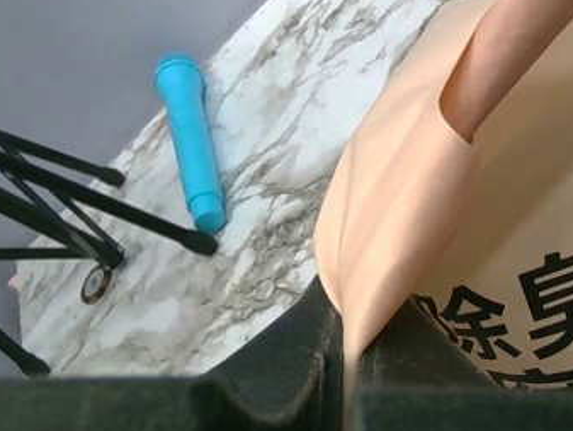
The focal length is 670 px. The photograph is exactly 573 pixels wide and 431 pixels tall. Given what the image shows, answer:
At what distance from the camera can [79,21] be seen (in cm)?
69.1

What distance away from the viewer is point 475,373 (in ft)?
0.258

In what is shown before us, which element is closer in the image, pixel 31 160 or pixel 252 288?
pixel 252 288

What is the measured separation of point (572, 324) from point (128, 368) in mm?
483

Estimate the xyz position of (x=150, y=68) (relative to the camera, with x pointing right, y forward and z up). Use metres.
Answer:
(-0.144, 0.742, 0.159)

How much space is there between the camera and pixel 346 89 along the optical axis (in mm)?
555

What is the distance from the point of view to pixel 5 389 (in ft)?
0.122

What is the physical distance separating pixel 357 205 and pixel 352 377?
32mm

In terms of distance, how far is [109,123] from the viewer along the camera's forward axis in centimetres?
76.4

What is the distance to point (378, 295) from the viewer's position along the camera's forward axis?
0.305ft

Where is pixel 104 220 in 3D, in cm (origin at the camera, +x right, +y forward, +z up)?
(-18.3, 72.0, -0.4)

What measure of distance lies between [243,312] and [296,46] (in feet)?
0.886

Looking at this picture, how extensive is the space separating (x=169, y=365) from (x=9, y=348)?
0.166m

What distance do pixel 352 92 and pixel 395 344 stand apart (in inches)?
18.64

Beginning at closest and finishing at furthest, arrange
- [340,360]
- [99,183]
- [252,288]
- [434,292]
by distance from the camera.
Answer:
[340,360]
[434,292]
[252,288]
[99,183]

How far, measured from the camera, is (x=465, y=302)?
13.4 cm

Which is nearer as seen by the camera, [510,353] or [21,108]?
[510,353]

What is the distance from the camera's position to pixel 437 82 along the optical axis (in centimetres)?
10.0

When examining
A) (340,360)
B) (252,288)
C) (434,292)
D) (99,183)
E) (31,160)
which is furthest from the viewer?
(99,183)

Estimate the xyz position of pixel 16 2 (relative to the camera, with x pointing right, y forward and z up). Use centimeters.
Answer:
(-25.3, 66.4, 20.2)

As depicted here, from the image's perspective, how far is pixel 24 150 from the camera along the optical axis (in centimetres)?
64.1

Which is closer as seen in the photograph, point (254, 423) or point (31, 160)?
point (254, 423)

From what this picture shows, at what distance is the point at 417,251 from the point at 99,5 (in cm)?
66.6
